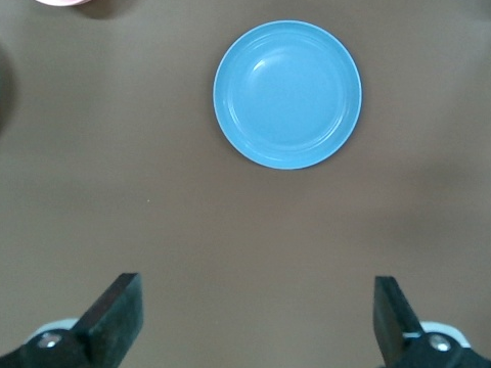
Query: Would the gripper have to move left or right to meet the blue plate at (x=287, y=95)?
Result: Compared with the jaws, the blue plate at (x=287, y=95) is off to the right.
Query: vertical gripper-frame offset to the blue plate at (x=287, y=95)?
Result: From the hand camera's perspective, the blue plate at (x=287, y=95) is offset from the gripper centerline by 7.8 cm up.
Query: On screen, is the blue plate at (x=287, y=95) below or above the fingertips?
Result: The blue plate at (x=287, y=95) appears above the fingertips in the picture.
